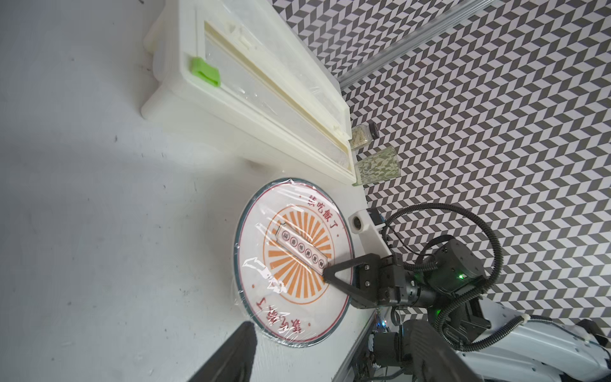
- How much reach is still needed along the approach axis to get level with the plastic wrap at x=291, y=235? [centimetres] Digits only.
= 15.0
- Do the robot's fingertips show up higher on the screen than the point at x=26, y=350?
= Yes.
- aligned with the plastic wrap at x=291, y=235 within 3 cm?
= No.
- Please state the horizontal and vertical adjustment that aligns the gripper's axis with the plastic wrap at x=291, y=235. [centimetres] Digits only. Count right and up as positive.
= [-2.7, -6.9]
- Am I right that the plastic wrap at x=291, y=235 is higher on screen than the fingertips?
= Yes.
